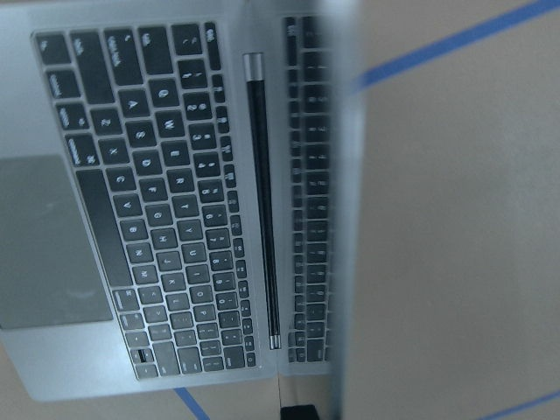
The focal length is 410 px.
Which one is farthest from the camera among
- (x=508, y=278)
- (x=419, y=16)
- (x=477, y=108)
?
(x=508, y=278)

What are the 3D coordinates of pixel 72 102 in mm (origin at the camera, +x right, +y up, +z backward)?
(-120, 63, -234)

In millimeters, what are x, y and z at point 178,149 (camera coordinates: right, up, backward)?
(-63, 39, -254)

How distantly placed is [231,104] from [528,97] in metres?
0.203

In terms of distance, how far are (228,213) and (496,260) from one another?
0.228 m

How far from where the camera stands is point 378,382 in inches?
15.62

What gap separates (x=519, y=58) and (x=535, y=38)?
0.014m

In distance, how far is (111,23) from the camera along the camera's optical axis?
21.9cm

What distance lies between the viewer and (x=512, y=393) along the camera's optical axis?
41.9cm

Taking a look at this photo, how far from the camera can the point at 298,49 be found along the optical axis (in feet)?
0.794

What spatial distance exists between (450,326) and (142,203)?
288 mm

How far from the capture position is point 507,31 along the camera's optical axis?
0.846 feet

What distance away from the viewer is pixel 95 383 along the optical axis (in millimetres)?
339

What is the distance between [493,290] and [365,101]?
21.0 cm

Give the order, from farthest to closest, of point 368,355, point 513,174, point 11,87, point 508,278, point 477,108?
point 368,355 → point 508,278 → point 513,174 → point 477,108 → point 11,87

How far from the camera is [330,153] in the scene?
278mm

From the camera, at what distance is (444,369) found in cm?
39.6

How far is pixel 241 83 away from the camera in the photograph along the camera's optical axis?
0.244 meters

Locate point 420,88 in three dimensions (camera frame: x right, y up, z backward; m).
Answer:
(0.093, 0.082, -0.270)

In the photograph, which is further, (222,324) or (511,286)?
(511,286)

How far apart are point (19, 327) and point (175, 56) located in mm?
234

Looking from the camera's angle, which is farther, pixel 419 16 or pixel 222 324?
pixel 222 324

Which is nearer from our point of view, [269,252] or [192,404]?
[269,252]
